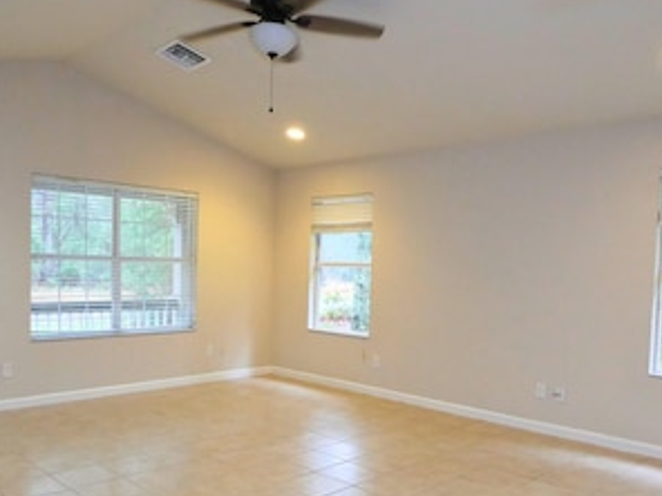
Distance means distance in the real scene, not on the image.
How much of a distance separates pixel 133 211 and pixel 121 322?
1.11 metres

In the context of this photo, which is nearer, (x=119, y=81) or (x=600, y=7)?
(x=600, y=7)

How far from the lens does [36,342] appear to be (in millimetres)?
5462

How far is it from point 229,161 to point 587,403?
421 centimetres

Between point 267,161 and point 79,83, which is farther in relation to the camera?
point 267,161

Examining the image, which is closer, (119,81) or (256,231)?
(119,81)

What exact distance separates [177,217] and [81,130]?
1335mm

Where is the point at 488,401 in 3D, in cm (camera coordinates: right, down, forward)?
(132, 133, 560)

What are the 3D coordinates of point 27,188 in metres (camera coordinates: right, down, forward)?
(-2.65, -0.50, 5.41)

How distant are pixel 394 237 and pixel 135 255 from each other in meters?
2.56

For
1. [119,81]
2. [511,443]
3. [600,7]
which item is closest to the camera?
[600,7]

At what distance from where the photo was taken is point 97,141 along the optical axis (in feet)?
19.3

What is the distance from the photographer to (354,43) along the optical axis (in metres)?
4.47

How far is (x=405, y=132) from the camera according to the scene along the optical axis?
5.82 m

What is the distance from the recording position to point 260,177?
7337mm

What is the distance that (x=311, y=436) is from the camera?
4.90 metres

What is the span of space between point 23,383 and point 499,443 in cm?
399

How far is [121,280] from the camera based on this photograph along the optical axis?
616 cm

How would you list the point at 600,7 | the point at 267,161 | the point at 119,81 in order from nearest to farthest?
the point at 600,7 → the point at 119,81 → the point at 267,161

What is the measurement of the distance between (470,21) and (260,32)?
1.34 meters

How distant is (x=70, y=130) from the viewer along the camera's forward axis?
5680 millimetres

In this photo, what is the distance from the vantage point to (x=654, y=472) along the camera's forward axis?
437 centimetres

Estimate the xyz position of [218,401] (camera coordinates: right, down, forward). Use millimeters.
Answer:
(-1098, 1469, 5965)
